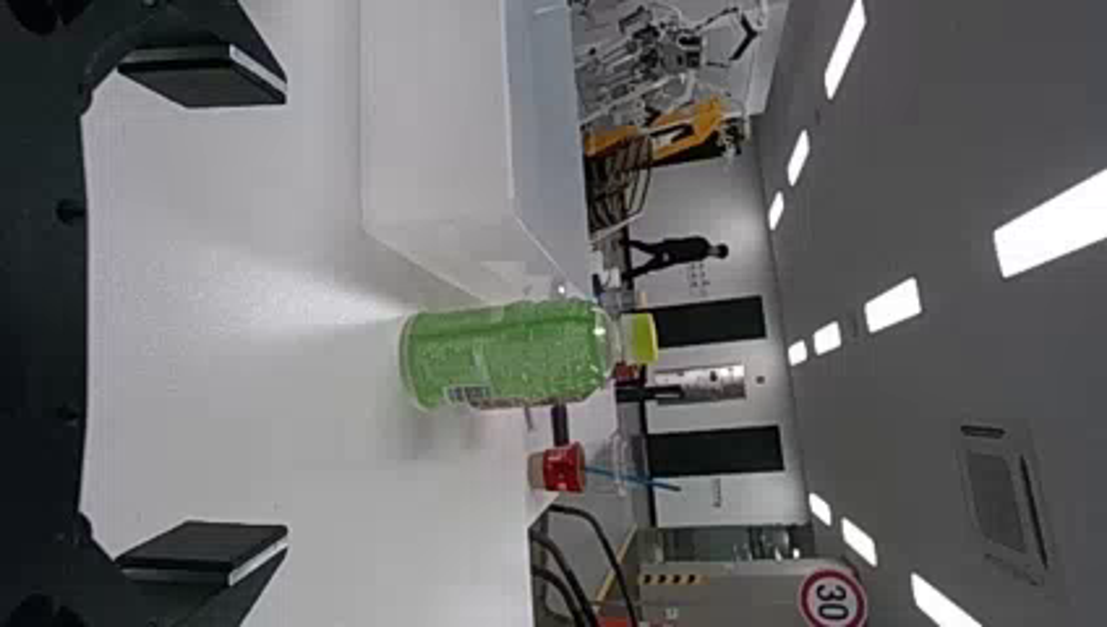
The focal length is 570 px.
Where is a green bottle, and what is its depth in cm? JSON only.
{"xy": [502, 351], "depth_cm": 36.4}
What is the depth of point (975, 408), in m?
3.23
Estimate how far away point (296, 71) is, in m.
0.33
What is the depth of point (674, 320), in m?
6.90
